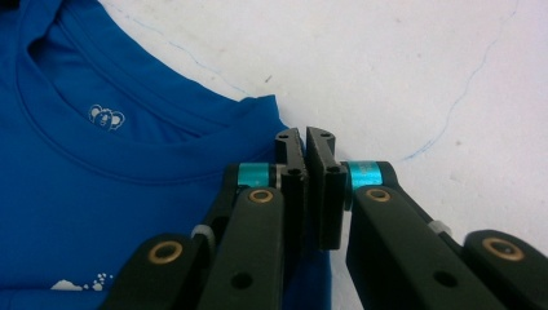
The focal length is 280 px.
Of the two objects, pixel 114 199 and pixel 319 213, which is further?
pixel 114 199

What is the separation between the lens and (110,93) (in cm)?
12.5

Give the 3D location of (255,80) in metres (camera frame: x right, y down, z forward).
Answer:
(-0.009, -0.035, 0.132)

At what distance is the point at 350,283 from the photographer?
8.8 centimetres

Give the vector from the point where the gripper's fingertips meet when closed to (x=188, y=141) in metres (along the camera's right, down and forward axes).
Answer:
(-0.044, -0.012, 0.003)

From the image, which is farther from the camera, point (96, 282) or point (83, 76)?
point (83, 76)

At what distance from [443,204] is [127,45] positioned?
0.520ft

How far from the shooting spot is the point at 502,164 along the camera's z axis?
0.375 feet

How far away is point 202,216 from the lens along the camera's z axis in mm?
105

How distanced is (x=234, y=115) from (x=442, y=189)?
89mm

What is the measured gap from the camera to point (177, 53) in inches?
5.48

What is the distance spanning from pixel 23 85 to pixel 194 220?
0.345 ft

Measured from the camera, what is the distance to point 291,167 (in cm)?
8.4

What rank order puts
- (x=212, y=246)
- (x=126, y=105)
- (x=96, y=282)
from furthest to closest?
(x=126, y=105) > (x=96, y=282) > (x=212, y=246)

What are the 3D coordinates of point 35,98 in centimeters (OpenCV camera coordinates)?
(-10.8, -2.5, 12.6)

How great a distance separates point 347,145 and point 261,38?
0.070 meters

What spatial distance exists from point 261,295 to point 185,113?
3.68 inches

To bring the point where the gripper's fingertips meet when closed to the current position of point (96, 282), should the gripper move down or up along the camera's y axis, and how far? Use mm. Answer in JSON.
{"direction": "down", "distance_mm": 39}

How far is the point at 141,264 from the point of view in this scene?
0.053m

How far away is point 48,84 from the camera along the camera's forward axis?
0.417ft

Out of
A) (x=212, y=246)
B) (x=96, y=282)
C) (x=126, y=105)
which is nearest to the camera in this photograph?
(x=212, y=246)

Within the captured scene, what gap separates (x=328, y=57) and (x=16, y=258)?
152 millimetres

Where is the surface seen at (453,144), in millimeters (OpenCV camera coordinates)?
(76, -4, 118)

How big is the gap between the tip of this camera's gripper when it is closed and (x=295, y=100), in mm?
35

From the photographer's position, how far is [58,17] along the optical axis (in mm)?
140

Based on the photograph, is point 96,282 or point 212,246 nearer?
point 212,246

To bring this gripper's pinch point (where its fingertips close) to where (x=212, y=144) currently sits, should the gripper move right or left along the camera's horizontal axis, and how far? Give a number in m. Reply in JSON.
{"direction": "left", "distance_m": 0.031}
